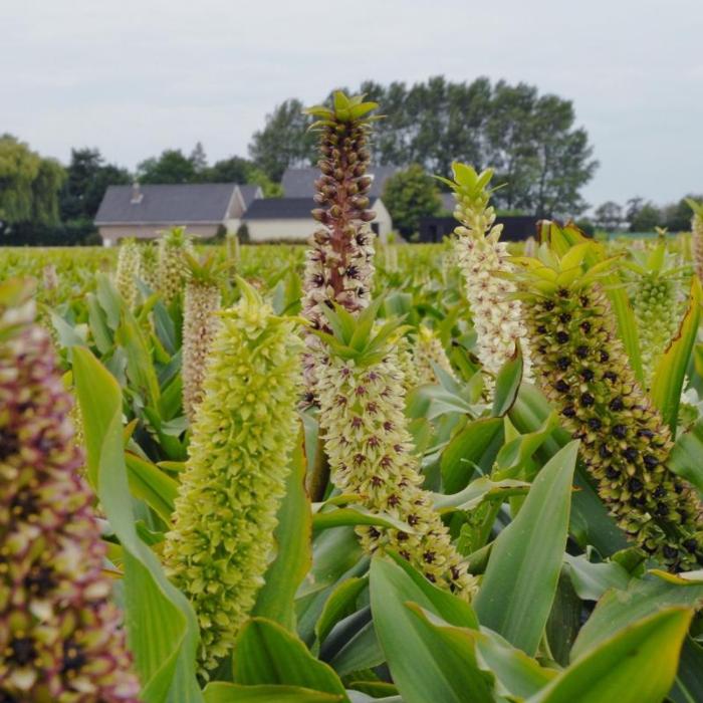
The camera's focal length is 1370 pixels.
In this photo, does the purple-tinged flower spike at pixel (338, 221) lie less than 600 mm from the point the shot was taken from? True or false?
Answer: false
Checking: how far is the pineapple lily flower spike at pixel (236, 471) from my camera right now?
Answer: 89.7 cm
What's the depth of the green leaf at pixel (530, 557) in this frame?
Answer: 99.8 cm
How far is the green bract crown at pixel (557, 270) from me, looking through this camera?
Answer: 106.7 cm
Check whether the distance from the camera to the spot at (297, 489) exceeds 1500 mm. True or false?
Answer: false
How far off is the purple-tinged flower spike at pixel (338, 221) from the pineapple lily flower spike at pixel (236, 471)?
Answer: 34.9 cm
